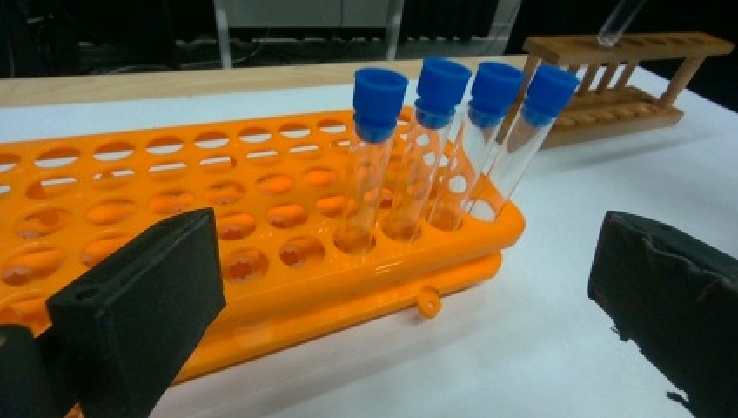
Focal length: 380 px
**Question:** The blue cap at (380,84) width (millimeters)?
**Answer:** 14mm.

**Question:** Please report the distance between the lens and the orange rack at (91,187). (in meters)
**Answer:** 0.164m.

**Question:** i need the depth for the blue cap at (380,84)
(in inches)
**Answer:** 4.6in.

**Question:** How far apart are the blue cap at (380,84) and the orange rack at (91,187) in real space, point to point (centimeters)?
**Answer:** 13.6cm.

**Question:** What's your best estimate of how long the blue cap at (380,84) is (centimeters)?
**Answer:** 2.3cm.

